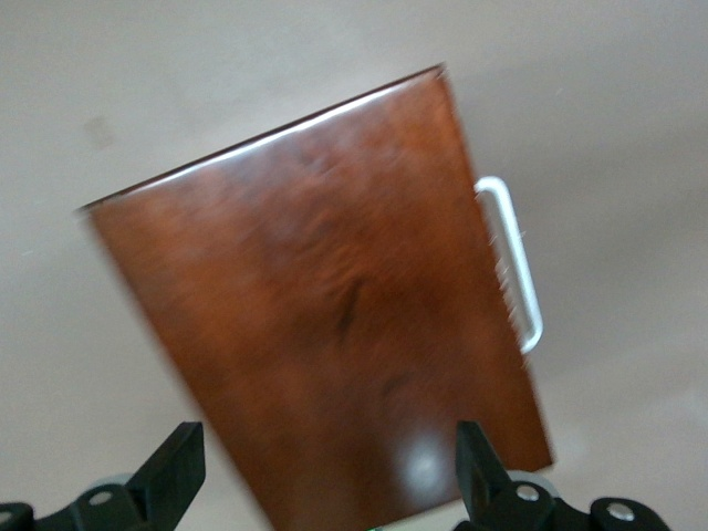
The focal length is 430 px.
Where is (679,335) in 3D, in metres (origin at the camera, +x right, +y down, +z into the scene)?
(0.444, 0.090, 0.585)

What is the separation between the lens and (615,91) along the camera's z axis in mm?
482

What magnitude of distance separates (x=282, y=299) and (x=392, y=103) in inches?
5.98

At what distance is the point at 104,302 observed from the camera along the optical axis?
514 mm

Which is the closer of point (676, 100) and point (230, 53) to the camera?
point (230, 53)

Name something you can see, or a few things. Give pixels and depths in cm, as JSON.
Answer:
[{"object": "box", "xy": [332, 332], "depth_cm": 31.7}]

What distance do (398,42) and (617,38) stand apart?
0.242m

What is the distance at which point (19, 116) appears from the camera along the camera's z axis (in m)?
0.447

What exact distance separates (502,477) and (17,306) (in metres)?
0.594

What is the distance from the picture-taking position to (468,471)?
131mm

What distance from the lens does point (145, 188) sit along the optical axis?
11.00 inches

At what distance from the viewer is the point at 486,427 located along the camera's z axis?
35.0cm

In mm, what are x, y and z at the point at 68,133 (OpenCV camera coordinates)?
(-310, -147, 455)

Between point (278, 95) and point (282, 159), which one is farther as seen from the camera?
point (278, 95)

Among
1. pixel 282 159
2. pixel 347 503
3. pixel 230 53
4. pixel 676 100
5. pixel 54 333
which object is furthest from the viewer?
pixel 54 333

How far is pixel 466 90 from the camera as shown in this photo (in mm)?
471

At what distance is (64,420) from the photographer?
1.823ft

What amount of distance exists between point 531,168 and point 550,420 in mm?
359
